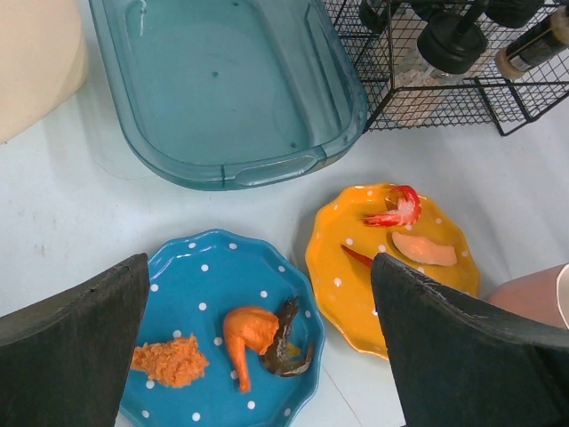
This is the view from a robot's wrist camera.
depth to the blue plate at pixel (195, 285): 36.4 cm
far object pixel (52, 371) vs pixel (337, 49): pixel (337, 49)
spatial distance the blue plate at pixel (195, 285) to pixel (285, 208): 13.2 cm
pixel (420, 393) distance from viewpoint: 10.5 cm
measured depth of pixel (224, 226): 40.4 cm
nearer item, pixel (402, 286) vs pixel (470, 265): pixel (402, 286)
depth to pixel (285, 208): 42.9 cm
